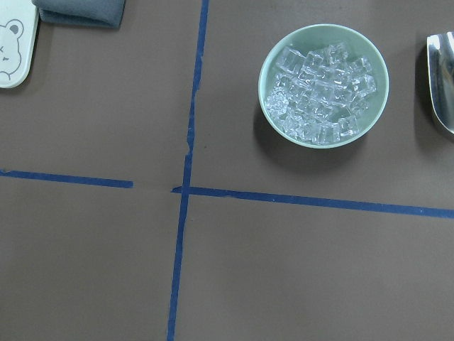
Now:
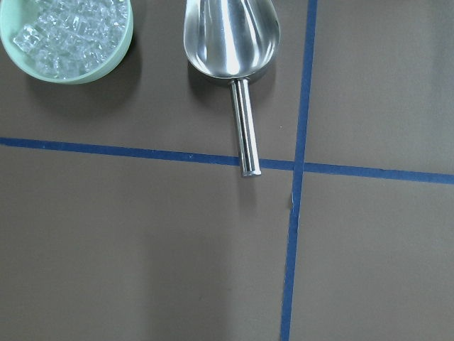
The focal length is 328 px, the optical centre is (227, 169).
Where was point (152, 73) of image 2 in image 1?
[378, 131]
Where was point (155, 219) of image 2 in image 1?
[388, 270]
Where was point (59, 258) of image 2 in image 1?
[293, 304]
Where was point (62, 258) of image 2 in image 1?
[296, 304]
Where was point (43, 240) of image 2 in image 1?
[277, 287]
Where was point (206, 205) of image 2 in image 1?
[438, 257]
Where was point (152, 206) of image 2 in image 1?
[384, 257]
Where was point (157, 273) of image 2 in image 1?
[392, 321]
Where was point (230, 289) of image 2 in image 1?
out of view
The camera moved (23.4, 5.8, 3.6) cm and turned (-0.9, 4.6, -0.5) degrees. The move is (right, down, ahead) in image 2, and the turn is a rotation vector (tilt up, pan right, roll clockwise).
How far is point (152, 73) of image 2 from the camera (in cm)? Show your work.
Match in image 1: (378, 131)
Lens distortion: small
Corrected for the turn = (378, 131) rotated by (0.9, -4.6, 0.5) degrees = (348, 128)
Shift in x = 348 - 152 = 196 px
Pixels from centre = 348 - 227 = 121 px
Depth = (focal length * move right - pixels from centre * move ahead) / shift = (328 * 23.4 - 121 * 3.6) / 196 = (7675.2 - 435.6) / 196 = 7239.6 / 196 = 36.9 cm
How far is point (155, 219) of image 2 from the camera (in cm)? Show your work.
Match in image 1: (388, 270)
Lens distortion: small
Corrected for the turn = (388, 270) rotated by (0.9, -4.6, 0.5) degrees = (355, 262)
Shift in x = 355 - 155 = 200 px
Pixels from centre = 355 - 227 = 128 px
Depth = (focal length * move right - pixels from centre * move ahead) / shift = (328 * 23.4 - 128 * 3.6) / 200 = (7675.2 - 460.8) / 200 = 7214.4 / 200 = 36.1 cm
